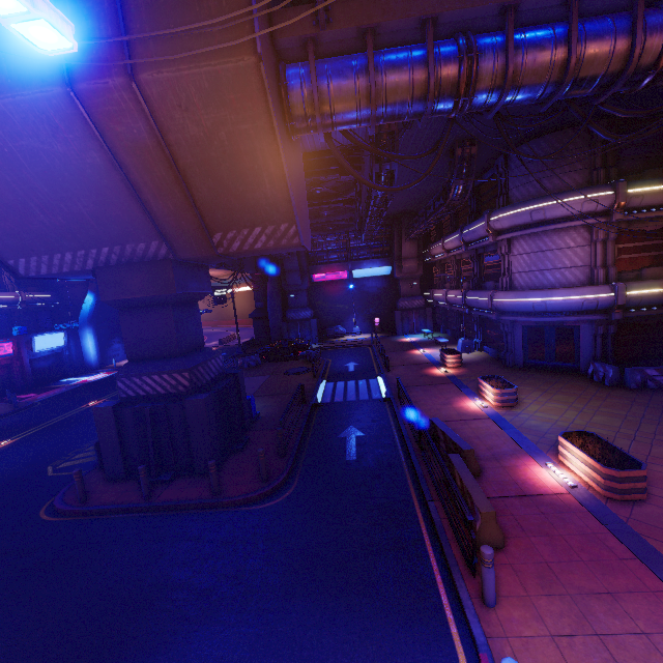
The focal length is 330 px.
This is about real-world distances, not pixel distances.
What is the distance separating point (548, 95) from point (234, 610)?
1469 cm

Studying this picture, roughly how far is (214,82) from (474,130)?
13457mm

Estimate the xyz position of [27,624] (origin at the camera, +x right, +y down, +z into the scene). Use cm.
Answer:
(-617, 594, 673)

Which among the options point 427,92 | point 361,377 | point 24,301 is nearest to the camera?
point 427,92

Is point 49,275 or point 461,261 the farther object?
point 461,261

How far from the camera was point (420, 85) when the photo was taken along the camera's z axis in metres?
8.78

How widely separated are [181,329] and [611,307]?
64.2 ft

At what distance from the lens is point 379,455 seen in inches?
469

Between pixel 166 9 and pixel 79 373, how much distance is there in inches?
1493

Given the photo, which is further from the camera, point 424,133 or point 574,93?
point 424,133

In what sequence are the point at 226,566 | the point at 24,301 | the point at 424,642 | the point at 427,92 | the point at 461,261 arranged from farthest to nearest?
the point at 24,301
the point at 461,261
the point at 427,92
the point at 226,566
the point at 424,642

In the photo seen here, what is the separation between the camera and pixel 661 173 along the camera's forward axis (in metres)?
15.8

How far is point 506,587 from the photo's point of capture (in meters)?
6.22

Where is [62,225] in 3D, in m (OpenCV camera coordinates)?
(-8.10, -3.20, 9.98)

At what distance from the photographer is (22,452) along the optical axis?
15609mm

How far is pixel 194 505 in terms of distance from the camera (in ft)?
32.4

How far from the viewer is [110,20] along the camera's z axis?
706 cm

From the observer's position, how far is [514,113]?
1465cm

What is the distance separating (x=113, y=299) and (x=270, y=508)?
8.64m

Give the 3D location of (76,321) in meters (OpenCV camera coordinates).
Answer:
(-30.19, -1.16, 39.19)

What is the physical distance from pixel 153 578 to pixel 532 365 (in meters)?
20.2

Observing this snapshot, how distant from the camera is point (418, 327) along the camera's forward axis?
36.7 meters

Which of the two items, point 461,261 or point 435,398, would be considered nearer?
point 435,398
